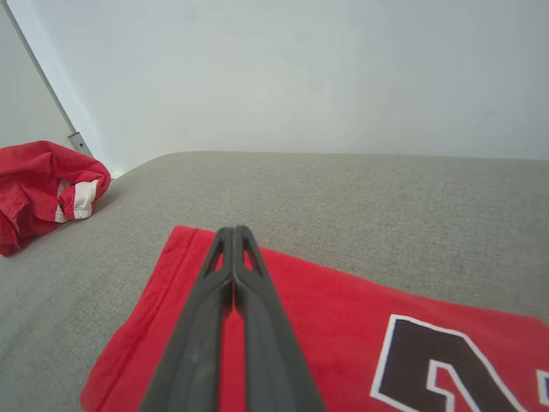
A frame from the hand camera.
**Question:** From the viewpoint of this shot, is the point at (411, 75) under 60 centimetres away? Reply YES or NO.
**Answer:** YES

**Question:** The point at (499, 391) vs the point at (271, 109): is the first one nearer the camera? Reply YES or NO.
**Answer:** YES

**Question:** How far from the camera would you say the point at (103, 222) is? Round it. Write numbers in words.
**Answer:** thirty-five centimetres

